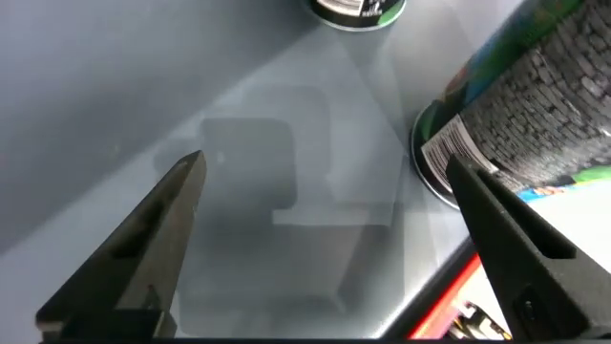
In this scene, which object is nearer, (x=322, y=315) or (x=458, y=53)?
(x=322, y=315)

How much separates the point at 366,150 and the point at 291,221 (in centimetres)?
5.2

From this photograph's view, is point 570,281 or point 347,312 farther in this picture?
point 347,312

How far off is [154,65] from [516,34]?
16.5 centimetres

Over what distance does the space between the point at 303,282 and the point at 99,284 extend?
0.084 m

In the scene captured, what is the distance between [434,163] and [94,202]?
0.157 metres

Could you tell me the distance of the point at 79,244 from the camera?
0.140 metres

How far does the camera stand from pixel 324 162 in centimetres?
15.6

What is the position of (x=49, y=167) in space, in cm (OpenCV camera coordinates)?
(-12.3, -0.5, 15.0)

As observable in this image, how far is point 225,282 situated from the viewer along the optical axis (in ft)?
0.450

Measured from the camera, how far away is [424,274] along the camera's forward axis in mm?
140

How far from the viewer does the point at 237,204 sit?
148mm

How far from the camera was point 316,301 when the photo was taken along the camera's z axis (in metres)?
0.136

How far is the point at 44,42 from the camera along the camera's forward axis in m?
0.171

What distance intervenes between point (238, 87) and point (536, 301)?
0.152m

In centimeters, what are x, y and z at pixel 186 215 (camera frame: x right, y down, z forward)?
(-4.1, 1.3, 10.8)

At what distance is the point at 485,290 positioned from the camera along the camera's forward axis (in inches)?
5.69

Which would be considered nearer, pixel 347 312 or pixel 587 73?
pixel 587 73

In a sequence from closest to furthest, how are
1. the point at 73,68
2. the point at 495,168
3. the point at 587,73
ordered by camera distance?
the point at 587,73 < the point at 495,168 < the point at 73,68

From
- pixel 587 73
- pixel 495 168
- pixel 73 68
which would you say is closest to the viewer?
pixel 587 73

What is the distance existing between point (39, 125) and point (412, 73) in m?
0.197

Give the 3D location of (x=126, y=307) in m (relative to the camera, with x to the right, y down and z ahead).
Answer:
(-0.040, 0.029, 0.070)

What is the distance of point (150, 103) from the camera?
0.163 meters
